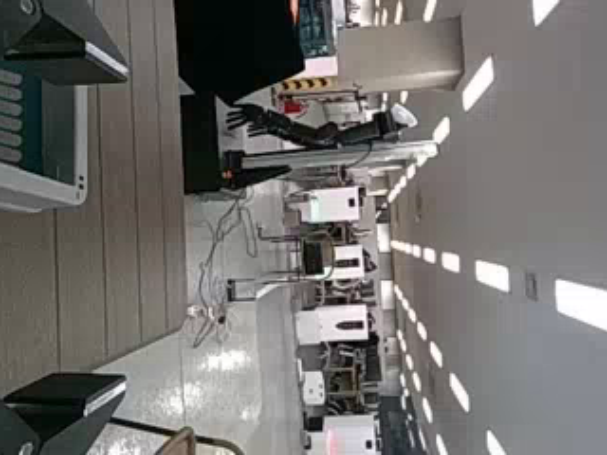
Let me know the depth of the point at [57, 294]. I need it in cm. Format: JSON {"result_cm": 47.7}
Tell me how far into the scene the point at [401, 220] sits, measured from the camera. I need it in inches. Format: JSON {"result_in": 286.5}
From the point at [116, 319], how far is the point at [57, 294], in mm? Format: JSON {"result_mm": 115}
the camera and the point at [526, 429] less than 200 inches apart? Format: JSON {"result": true}
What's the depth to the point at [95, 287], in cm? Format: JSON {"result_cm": 53.9}
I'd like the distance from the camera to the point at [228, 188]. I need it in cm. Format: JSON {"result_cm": 254.1}
